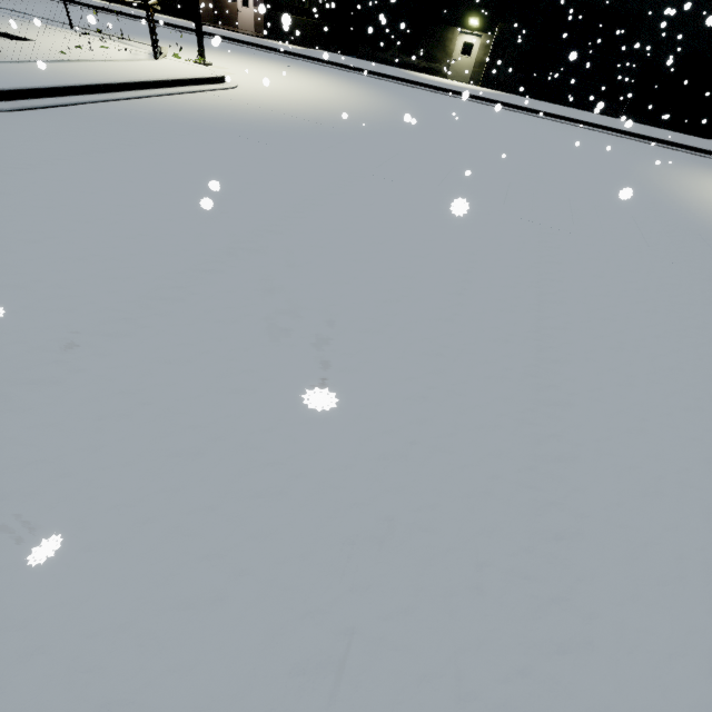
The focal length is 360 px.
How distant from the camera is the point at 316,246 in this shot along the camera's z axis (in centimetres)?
479

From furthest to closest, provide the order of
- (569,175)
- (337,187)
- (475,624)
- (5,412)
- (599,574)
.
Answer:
(569,175), (337,187), (5,412), (599,574), (475,624)

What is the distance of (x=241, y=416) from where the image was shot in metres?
2.68

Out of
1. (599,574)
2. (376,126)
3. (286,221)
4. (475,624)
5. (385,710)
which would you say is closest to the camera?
(385,710)

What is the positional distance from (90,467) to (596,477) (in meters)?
3.59

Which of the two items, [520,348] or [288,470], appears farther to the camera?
[520,348]

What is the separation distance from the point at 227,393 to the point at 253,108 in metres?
10.5

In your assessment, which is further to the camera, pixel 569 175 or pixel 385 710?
pixel 569 175

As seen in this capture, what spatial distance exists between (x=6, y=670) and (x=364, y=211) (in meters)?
5.99

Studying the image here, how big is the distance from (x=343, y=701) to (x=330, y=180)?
23.4 feet

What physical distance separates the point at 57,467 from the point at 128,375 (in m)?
0.80

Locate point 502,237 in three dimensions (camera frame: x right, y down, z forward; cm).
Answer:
(247, -200, 600)

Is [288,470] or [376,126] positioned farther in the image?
[376,126]

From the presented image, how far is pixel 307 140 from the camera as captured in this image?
8.53m

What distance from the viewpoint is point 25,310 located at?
124 inches

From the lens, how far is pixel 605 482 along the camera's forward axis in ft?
9.00

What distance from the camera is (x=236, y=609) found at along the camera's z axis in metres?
1.84

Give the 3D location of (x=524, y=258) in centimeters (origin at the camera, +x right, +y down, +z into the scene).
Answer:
(261, -151, 551)

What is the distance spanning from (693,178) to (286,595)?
18.0m

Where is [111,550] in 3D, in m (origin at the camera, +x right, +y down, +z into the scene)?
(-1.33, 1.06, 1.94)

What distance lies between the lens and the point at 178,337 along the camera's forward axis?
3176 mm

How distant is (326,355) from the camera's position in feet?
10.8

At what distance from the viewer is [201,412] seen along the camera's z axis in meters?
2.66
